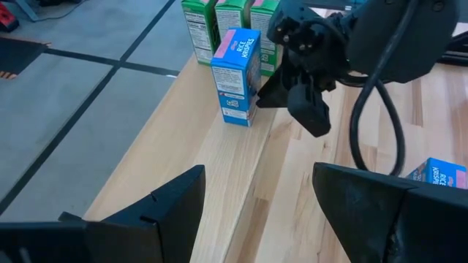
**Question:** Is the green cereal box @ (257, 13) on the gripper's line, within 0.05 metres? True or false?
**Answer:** False.

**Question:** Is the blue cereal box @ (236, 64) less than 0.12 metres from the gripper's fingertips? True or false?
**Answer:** False.

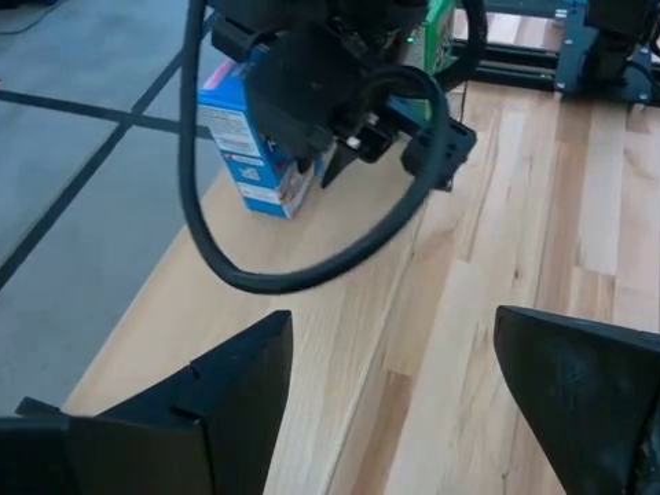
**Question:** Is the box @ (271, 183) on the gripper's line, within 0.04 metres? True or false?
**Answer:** False.

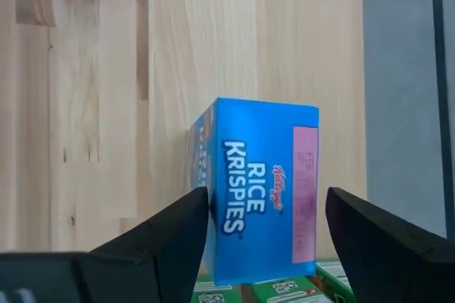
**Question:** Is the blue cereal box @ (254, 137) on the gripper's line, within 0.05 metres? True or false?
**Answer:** True.

